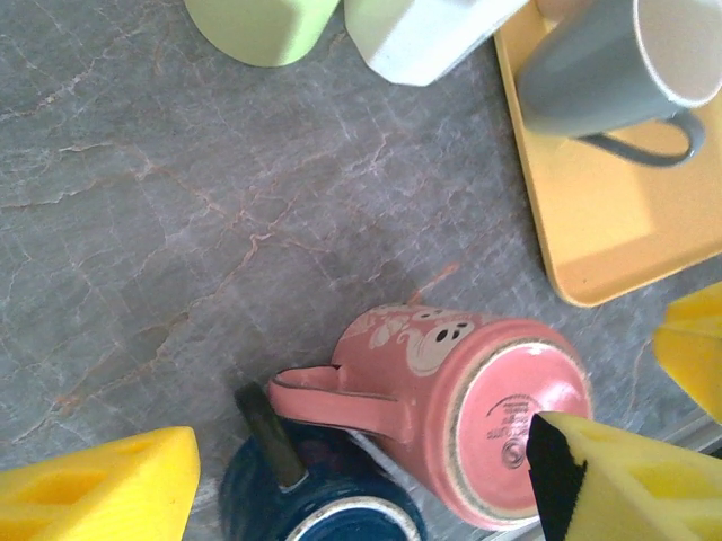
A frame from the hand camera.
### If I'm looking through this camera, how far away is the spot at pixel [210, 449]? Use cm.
Around 24.3 cm.

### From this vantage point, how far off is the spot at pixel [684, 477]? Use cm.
Around 6.8 cm.

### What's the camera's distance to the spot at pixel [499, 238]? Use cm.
Around 31.7 cm.

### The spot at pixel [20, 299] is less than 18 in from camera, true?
Yes.

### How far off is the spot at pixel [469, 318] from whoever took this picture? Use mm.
Around 193 mm.

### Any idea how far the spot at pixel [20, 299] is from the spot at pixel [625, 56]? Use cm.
Around 32.6 cm.

